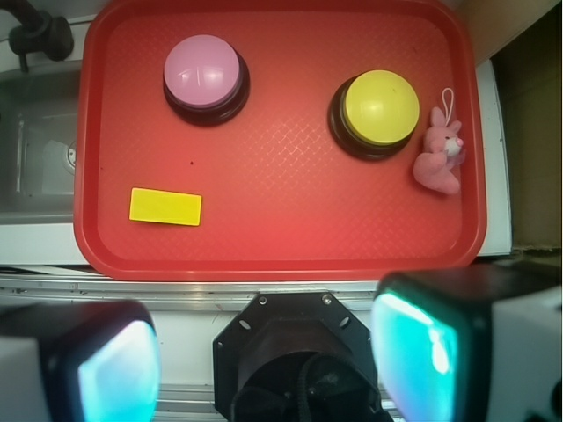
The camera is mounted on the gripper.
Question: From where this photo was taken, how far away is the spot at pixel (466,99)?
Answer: 27.6 cm

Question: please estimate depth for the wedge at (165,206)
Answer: 27.3 cm

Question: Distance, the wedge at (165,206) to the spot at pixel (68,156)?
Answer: 14.8 cm

